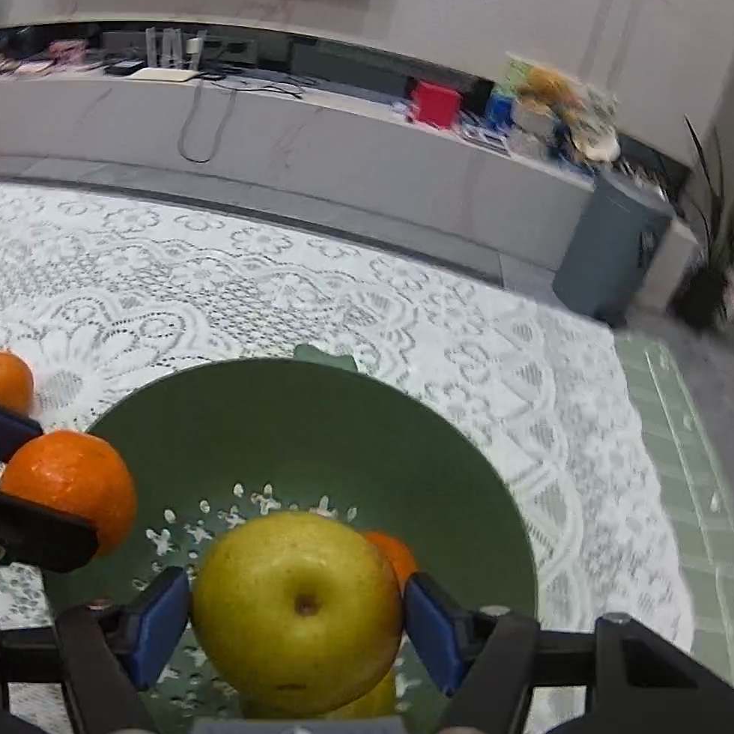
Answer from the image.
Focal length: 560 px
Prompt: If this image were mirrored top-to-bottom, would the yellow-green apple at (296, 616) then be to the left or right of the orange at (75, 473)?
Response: right

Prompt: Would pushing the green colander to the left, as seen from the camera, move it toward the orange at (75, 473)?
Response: yes

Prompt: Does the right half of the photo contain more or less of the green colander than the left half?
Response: less

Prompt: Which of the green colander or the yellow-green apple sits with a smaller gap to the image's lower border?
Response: the yellow-green apple

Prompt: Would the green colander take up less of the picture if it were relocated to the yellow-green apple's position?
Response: no

